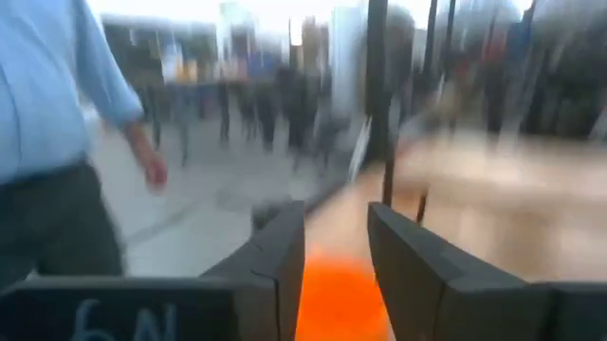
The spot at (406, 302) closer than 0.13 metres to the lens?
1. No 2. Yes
2
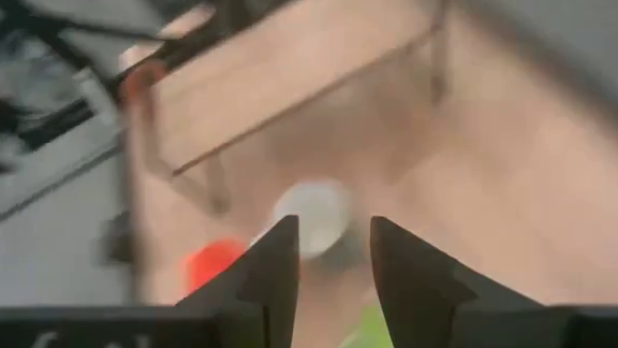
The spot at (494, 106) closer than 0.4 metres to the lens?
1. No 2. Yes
1
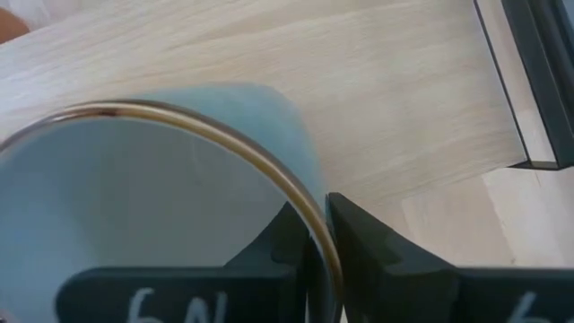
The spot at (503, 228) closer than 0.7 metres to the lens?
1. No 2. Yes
2
